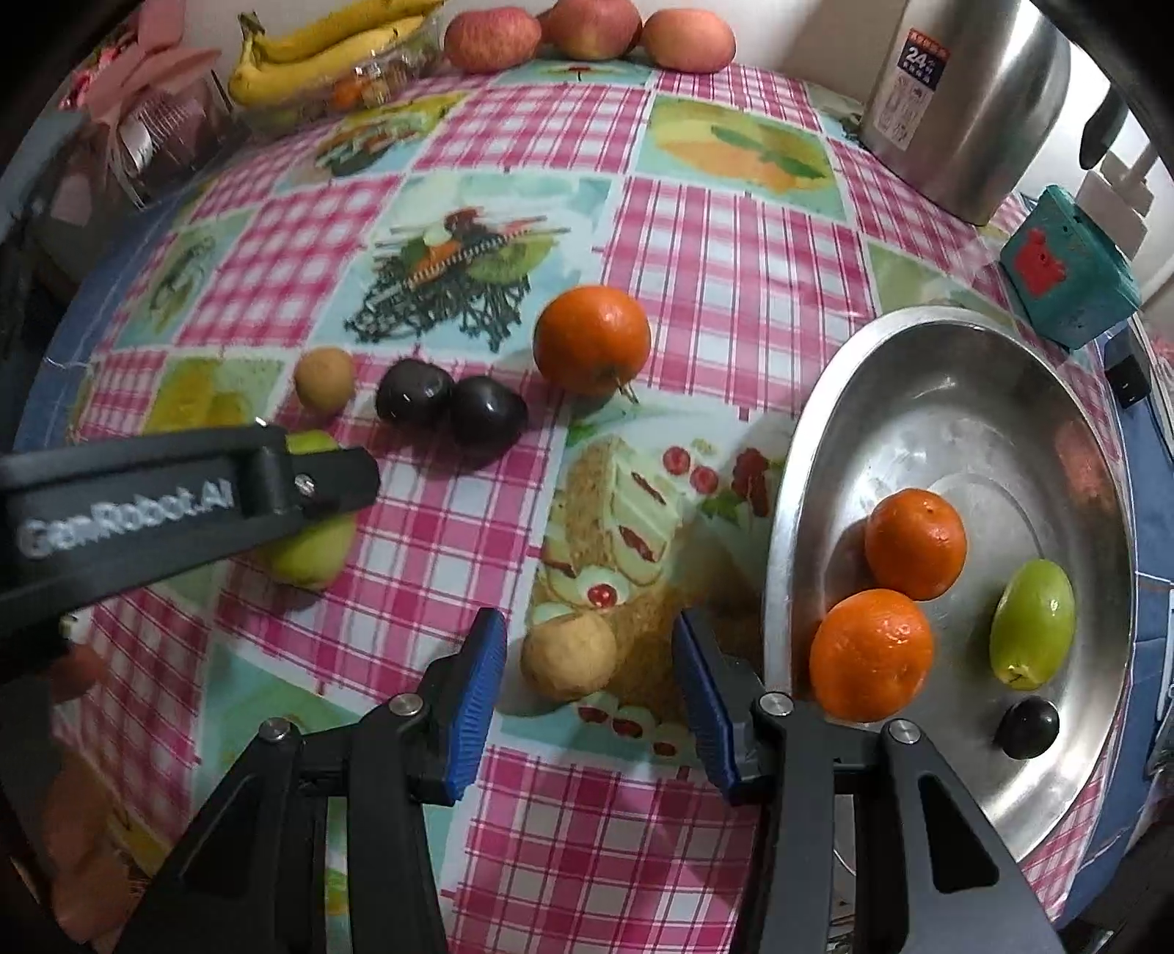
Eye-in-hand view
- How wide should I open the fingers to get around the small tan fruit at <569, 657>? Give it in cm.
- Maybe 2.6 centimeters.
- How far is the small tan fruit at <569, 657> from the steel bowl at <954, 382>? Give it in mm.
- I get 187 millimeters.
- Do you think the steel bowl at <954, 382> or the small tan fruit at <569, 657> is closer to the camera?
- Should be the small tan fruit.
